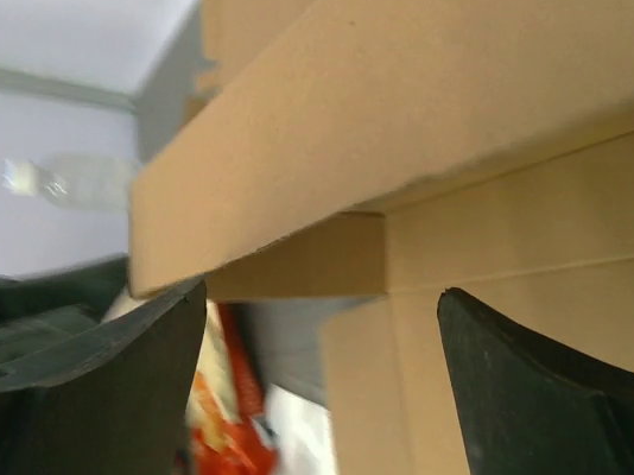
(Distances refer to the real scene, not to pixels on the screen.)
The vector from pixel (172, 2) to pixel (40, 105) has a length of 12.9 in.
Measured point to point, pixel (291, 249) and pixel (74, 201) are 13.0 in apart.
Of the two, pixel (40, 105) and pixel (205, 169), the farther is pixel (40, 105).
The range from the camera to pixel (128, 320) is 4.3 in.
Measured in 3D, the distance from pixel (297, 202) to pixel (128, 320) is 2.0 in.
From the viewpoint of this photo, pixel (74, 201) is 19.8 in away.
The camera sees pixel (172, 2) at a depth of 26.1 in.
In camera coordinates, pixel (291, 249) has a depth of 11.3 in.
